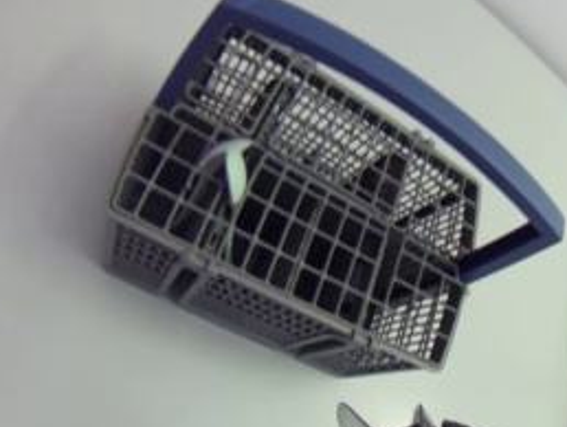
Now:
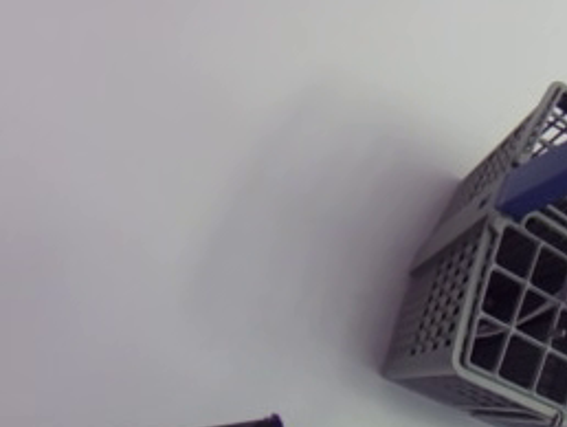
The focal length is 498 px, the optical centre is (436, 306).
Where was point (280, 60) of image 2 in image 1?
[59, 25]
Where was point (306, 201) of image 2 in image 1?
[60, 133]
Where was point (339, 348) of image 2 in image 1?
[72, 247]
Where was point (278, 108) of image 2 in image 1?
[50, 63]
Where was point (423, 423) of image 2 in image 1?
[136, 312]
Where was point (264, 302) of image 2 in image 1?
[20, 211]
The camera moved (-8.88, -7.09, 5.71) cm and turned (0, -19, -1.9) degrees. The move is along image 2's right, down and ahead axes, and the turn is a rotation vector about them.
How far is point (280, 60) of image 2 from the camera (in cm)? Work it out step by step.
Match in image 1: (59, 25)
Lens distortion: too large to triangulate
Depth ≈ 29.6 cm
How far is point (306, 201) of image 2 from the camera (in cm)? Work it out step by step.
Match in image 1: (60, 133)
Lens distortion: too large to triangulate
Depth ≈ 28.8 cm
